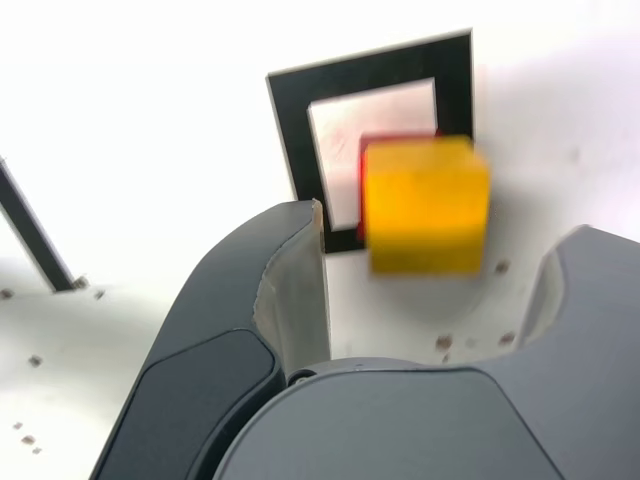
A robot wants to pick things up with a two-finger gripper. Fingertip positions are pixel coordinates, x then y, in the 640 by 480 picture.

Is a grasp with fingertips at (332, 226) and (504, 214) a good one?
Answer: Yes

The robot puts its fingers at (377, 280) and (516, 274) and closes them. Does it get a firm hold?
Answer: No

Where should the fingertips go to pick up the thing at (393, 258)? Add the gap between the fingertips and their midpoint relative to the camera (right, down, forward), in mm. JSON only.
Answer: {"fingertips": [[342, 200], [494, 192]], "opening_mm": 66, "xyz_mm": [44, -20, 173]}

